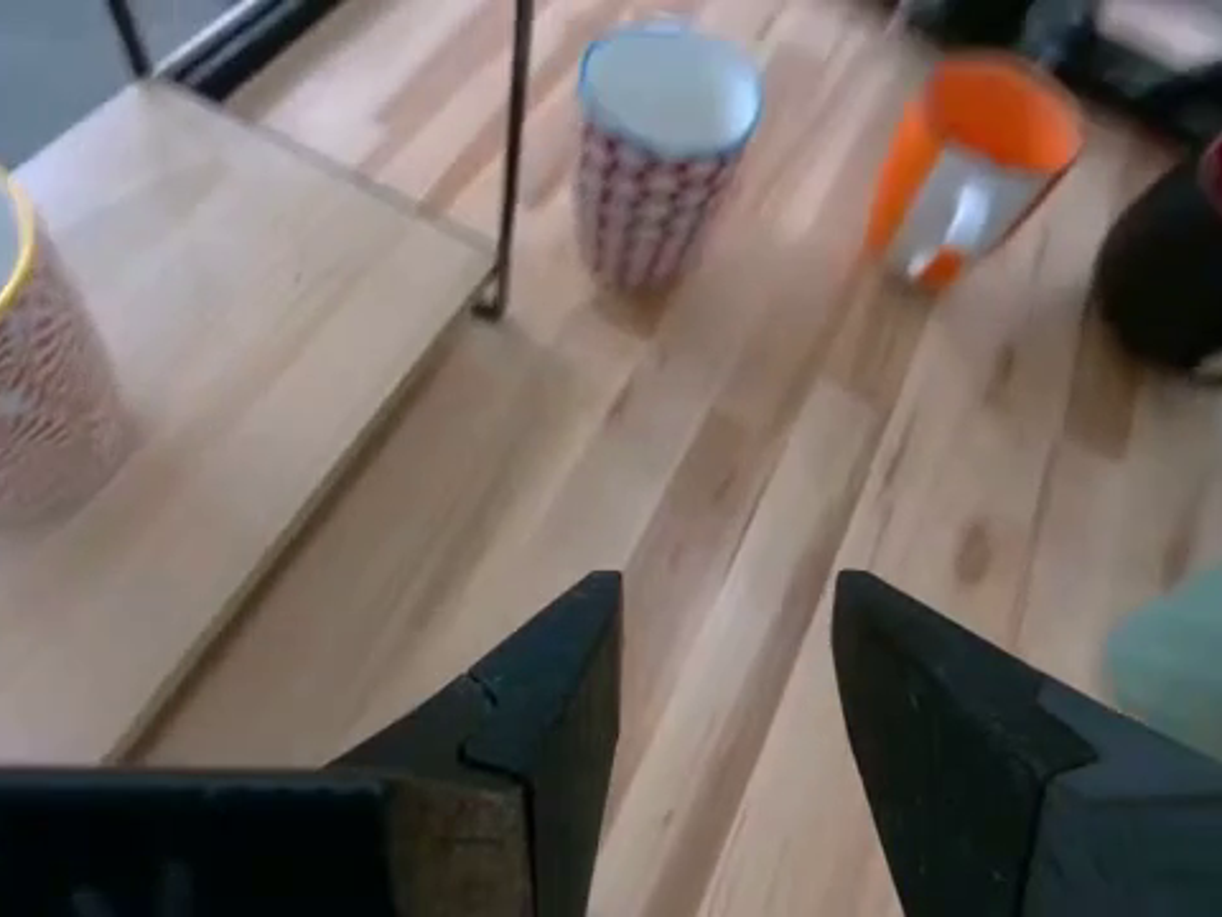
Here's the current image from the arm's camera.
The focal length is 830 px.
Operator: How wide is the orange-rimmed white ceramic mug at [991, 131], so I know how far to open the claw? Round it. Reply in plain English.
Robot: Close to 8 cm.
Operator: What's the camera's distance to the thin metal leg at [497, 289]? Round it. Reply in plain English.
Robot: Its depth is about 41 cm.
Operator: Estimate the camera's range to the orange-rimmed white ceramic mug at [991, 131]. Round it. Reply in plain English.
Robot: About 44 cm from the camera.
